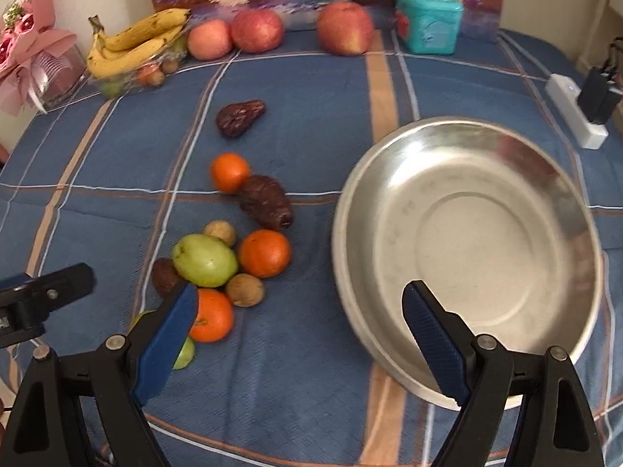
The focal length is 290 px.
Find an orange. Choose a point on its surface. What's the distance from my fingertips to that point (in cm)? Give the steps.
Where the fingertips would meet: pixel (301, 285), depth ≈ 12.9 cm
Orange: pixel (264, 255), depth ≈ 19.4 cm
Ahead = object depth - fingertip depth = 19.4 - 12.9 = 6.5 cm
Right of the fingertips ≈ -2.4 cm
Down from the fingertips ≈ -0.3 cm
Total distance = sqrt(ahead^2 + right^2 + down^2) = sqrt(6.5^2 + (-2.4)^2 + (-0.3)^2) = 6.9 cm
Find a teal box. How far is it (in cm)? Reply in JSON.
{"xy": [427, 13], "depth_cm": 27.0}
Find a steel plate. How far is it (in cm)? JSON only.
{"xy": [461, 206], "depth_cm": 21.5}
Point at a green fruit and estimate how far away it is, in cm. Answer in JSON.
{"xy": [202, 259], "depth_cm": 18.1}
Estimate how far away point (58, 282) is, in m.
0.104
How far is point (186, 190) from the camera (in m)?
0.268
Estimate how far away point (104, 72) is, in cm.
35.1
